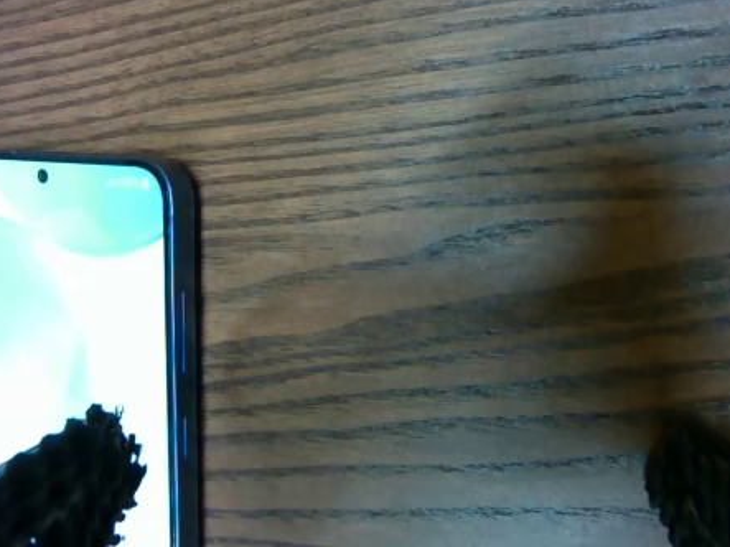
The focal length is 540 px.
Side of the phone @ column 70, row 226 with respect to the end effector: left or right?
left

Along the gripper's pointing direction, would the phone @ column 70, row 226 lie beyond a 8 cm advance?
no

To point directly at the phone @ column 70, row 226, which way does the arm need to shift in the wrist camera view, upward or downward?
up

